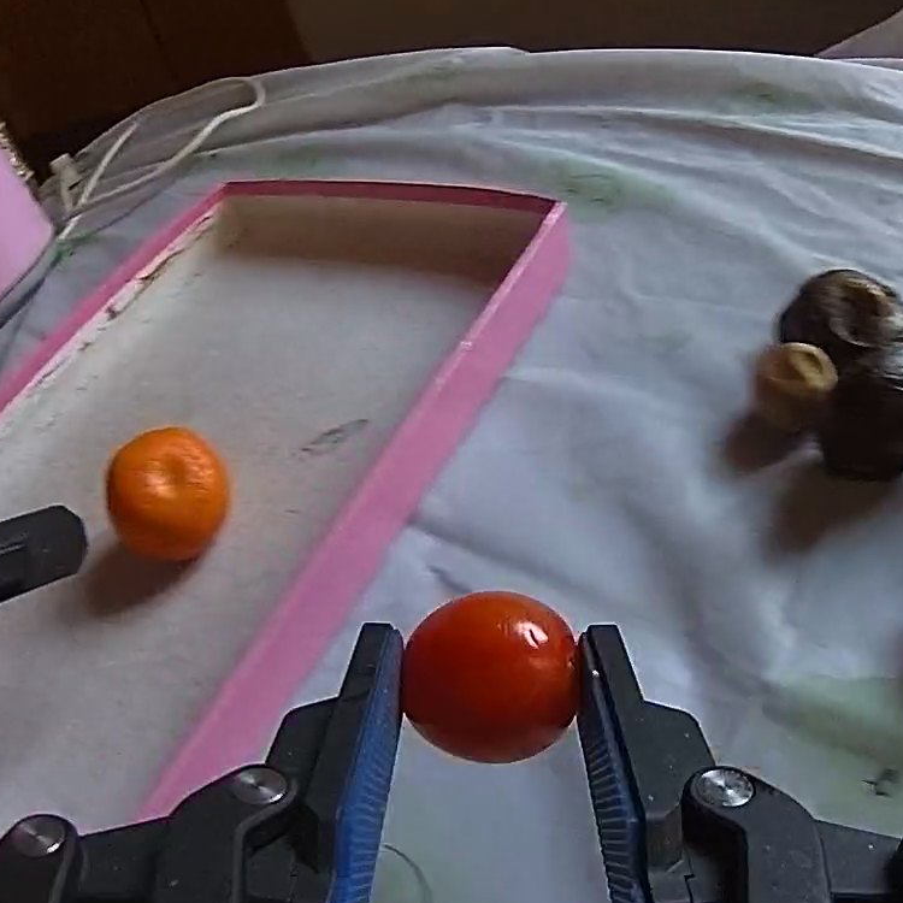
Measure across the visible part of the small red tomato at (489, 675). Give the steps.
Real size ≈ 2.7 cm
Edge pixels: (489, 592), (489, 761)
Size in the image = 761 - 592 = 169 px
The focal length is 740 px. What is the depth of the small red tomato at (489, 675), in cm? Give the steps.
Distance from the camera = focal length · real size / size in the image = 740 · 2.7 / 169 = 11.8 cm
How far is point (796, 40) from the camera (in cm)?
102.5
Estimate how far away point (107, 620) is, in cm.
21.0
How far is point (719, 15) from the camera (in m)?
1.070
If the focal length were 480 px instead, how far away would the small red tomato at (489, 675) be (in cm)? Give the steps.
Distance from the camera = focal length · real size / size in the image = 480 · 2.7 / 169 = 7.7 cm
